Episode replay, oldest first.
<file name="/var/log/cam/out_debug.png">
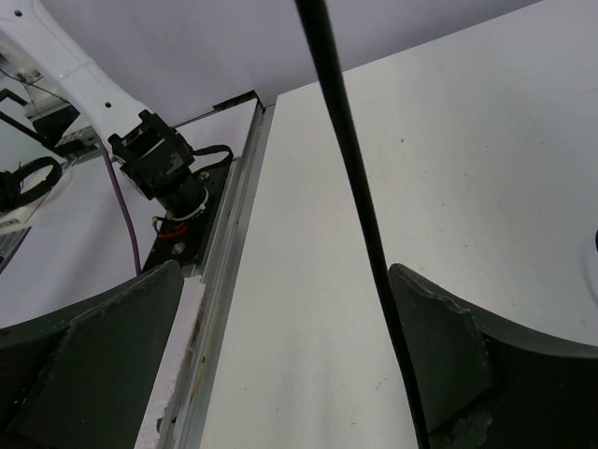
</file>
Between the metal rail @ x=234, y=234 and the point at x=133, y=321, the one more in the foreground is the point at x=133, y=321.
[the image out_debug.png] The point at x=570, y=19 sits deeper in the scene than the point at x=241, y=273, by 7.2 centimeters.
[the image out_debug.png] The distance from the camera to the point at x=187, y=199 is 49.8 centimeters.
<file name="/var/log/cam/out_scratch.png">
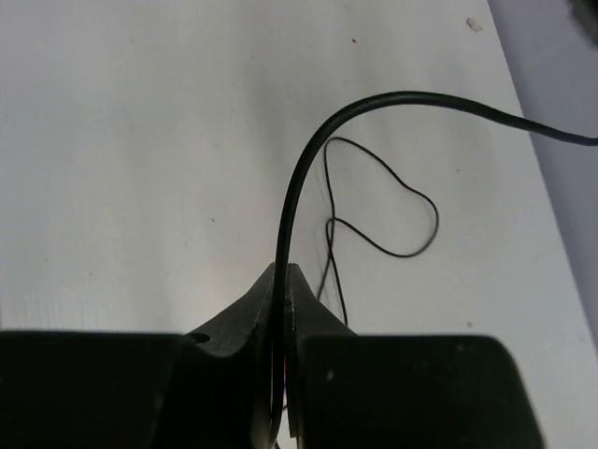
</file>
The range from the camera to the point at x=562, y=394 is 49.0 centimeters.
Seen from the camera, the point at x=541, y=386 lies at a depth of 48.0 centimeters.
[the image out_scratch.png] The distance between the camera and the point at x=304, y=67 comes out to 45.6 centimeters.
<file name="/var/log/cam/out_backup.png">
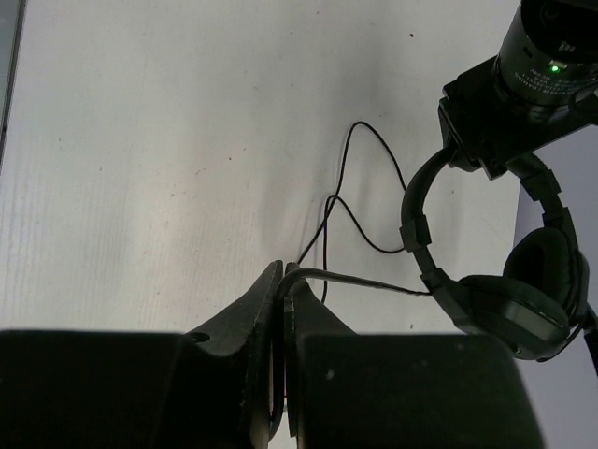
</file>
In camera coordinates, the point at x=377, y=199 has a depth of 47.8 centimeters.
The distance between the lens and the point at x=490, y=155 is 26.5 centimeters.
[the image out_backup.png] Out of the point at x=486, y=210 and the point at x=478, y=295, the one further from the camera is the point at x=486, y=210.
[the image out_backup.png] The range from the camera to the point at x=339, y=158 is 44.7 centimeters.
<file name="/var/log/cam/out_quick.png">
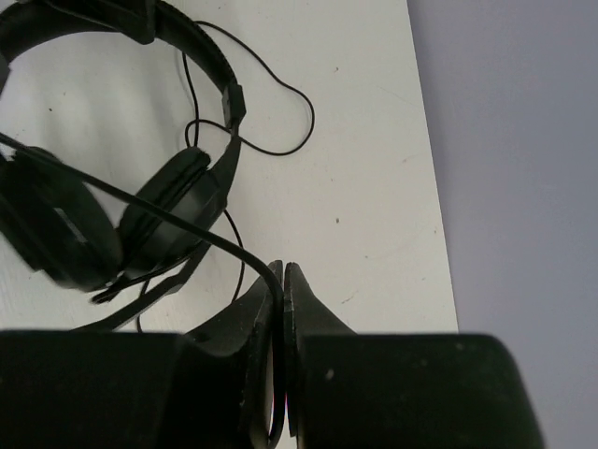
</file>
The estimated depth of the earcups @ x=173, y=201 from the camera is 22.7 centimeters.
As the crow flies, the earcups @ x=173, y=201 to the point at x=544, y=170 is 47.5 centimeters.
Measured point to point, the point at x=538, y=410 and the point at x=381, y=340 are 69.5 centimeters apart.
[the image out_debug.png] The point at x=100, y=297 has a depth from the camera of 10.0 centimeters.
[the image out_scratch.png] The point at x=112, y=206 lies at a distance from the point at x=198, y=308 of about 12.8 centimeters.
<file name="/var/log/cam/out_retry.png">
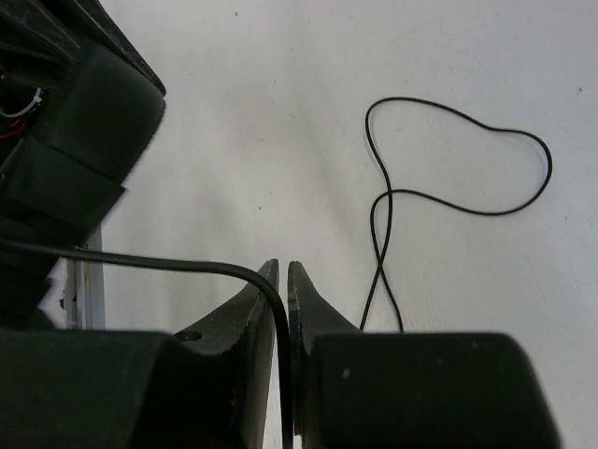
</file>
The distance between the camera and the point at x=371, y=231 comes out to 35.6 centimeters.
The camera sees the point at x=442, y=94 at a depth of 38.7 centimeters.
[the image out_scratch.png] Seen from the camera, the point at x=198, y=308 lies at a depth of 35.5 centimeters.
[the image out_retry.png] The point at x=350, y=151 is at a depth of 38.7 centimeters.
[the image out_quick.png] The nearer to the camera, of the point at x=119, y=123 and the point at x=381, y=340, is the point at x=381, y=340.
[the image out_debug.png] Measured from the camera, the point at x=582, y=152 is 34.9 centimeters away.
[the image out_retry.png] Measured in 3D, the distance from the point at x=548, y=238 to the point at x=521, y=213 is 3.1 centimeters.
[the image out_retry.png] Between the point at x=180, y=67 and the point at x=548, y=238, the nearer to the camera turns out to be the point at x=548, y=238.
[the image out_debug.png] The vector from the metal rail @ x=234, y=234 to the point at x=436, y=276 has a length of 26.6 centimeters.
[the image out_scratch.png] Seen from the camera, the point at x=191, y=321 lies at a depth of 35.0 centimeters.
